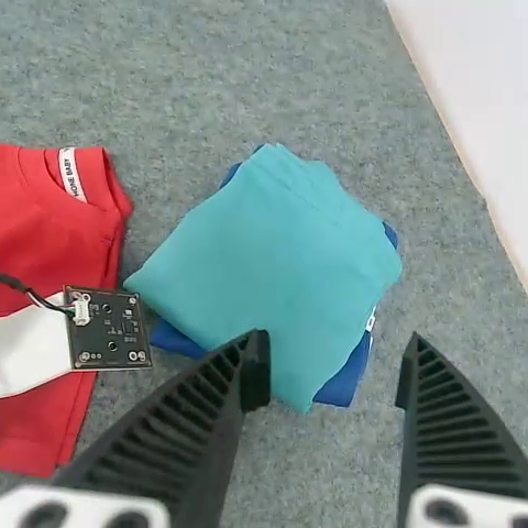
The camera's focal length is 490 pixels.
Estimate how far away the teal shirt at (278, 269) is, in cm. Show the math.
Physical size ≈ 14.0 cm
Edges: (199, 204), (360, 336)
Apparent size = √((360 - 199)² + (336 - 204)²) = 208 px
Distance = focal length · physical size / apparent size = 490 · 14.0 / 208 = 33.0 cm
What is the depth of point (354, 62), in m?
0.554
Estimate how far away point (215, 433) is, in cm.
9.5
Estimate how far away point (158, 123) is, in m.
0.415
